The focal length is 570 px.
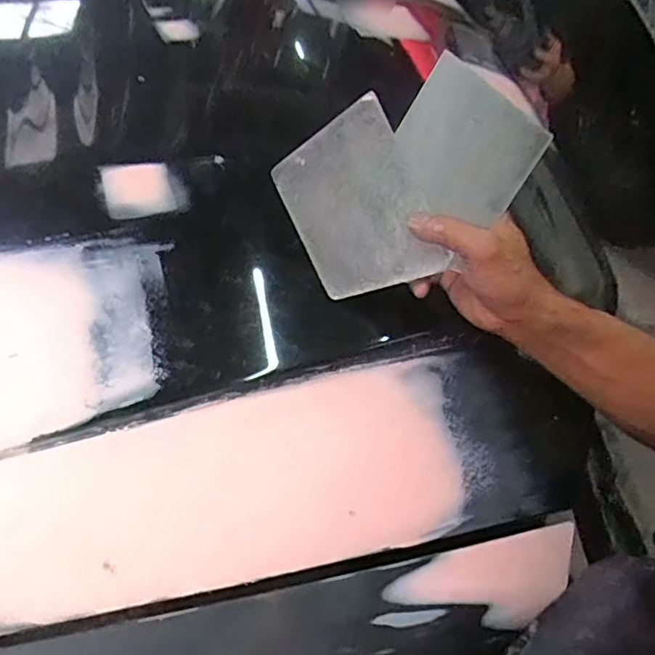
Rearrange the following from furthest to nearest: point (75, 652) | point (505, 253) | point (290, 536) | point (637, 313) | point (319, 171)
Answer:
point (637, 313) → point (319, 171) → point (505, 253) → point (290, 536) → point (75, 652)

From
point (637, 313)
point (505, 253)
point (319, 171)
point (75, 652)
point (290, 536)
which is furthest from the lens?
point (637, 313)

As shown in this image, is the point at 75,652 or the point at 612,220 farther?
the point at 612,220

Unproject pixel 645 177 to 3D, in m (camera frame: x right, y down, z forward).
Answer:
(0.894, -0.423, 1.669)

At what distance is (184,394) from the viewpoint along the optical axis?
0.38 metres

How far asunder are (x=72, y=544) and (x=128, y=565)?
3.5cm

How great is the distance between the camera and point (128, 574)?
1.060 ft

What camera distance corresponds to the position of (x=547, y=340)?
435 mm

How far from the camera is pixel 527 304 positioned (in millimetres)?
414

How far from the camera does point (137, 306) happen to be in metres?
0.41

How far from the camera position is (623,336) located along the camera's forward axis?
0.43 metres

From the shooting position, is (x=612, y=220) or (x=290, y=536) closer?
(x=290, y=536)

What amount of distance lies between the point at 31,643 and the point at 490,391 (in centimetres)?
35.1

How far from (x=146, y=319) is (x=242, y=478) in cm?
13.5

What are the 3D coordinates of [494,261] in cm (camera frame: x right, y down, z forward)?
(11.1, -4.4, 39.1)

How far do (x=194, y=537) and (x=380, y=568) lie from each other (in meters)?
0.12

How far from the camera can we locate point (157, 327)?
405mm

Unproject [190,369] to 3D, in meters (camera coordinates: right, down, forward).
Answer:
(-0.095, 0.029, 0.391)

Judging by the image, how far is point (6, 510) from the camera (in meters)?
0.33

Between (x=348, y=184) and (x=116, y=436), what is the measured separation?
0.811 feet

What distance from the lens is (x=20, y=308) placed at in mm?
391

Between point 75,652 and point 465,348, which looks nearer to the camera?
point 75,652

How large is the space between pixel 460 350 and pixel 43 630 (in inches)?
13.26
